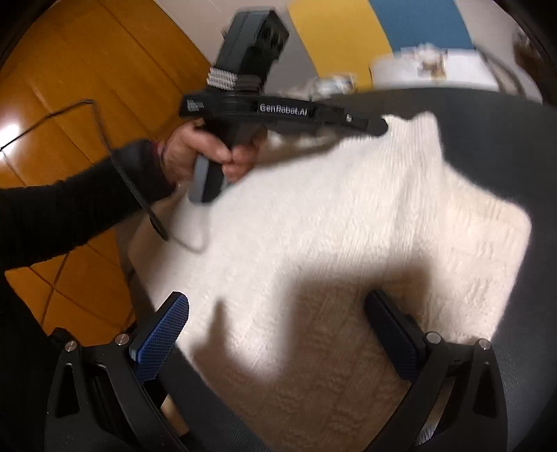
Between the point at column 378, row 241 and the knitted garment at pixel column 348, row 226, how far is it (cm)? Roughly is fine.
3 cm.
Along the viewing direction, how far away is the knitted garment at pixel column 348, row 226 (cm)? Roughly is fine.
16 cm.
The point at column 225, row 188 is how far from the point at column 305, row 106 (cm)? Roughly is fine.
15 cm.
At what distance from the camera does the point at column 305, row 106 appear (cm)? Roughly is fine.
16 cm.
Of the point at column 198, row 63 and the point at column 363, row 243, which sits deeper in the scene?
The point at column 198, row 63.
